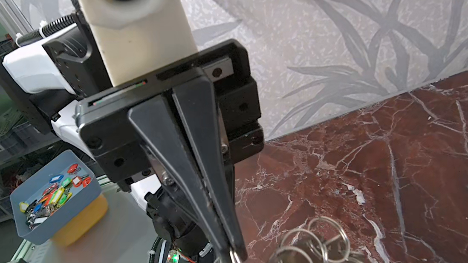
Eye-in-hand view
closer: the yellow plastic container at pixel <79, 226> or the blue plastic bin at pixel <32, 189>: yellow plastic container
